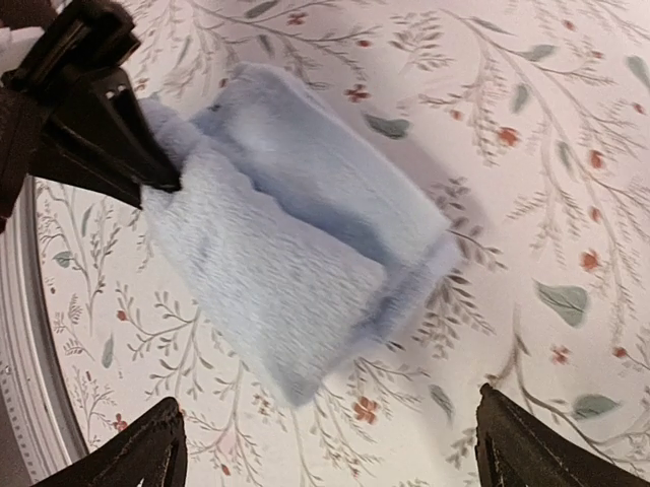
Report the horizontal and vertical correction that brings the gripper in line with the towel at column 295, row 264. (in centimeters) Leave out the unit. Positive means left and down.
[1.3, -2.4]
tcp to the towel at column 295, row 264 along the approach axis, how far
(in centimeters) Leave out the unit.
5.1
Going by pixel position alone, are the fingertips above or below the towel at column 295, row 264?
below
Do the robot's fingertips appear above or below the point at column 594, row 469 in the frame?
above
